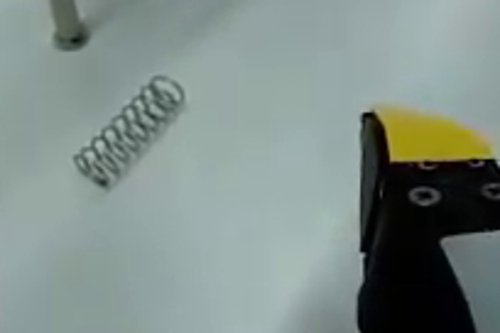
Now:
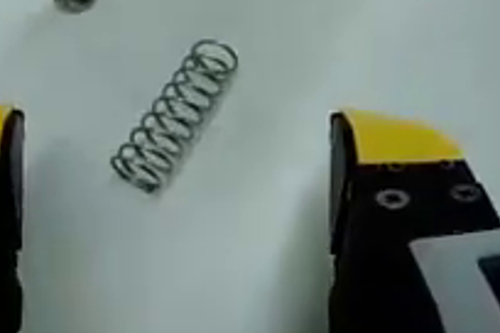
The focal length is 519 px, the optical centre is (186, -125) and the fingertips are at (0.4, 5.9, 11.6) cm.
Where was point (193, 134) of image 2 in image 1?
[140, 149]
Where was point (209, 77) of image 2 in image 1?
[159, 105]
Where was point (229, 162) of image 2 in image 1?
[178, 178]
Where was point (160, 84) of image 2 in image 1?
[121, 106]
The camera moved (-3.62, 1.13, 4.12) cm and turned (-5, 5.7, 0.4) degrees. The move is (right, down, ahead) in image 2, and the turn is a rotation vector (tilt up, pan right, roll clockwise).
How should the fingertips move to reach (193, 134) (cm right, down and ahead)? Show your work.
In image 1: (140, 149)
Lens distortion: noticeable, but triangulation still works here
With the camera's turn undone = (140, 149) rotated by (5, -5.7, -0.4) degrees = (92, 97)
Disparity in x = 92 - 193 = -101 px
Pixels from centre = 92 - 186 = -94 px
Depth = (focal length · move right - pixels from centre · move ahead) / disparity = (519 · (-3.62) - (-94) · 4.12) / (-101) = (-1878.78 - (-387.28)) / (-101) = -1491.5 / (-101) = 14.8 cm
Right of the camera ≈ 0.2 cm
Down from the camera ≈ 8.1 cm
From the fingertips = (right, down, depth) - fingertips = (0.2, 8.1, 14.8) - (0.4, 5.9, 11.6) = (-0.2, 2.2, 3.2) cm
Between the fingers? no
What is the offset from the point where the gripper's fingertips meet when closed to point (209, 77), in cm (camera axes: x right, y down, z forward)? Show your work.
In image 1: (159, 105)
Lens distortion: noticeable, but triangulation still works here
With the camera's turn undone = (159, 105) rotated by (5, -5.7, -0.4) degrees = (110, 55)
Disparity in x = 110 - 209 = -99 px
Pixels from centre = 110 - 186 = -76 px
Depth = (focal length · move right - pixels from centre · move ahead) / disparity = (519 · (-3.62) - (-76) · 4.12) / (-99) = (-1878.78 - (-313.12)) / (-99) = -1565.66 / (-99) = 15.8 cm
Right of the camera ≈ 0.8 cm
Down from the camera ≈ 6.5 cm
From the fingertips = (right, down, depth) - fingertips = (0.8, 6.5, 15.8) - (0.4, 5.9, 11.6) = (0.4, 0.6, 4.2) cm
Between the fingers? no
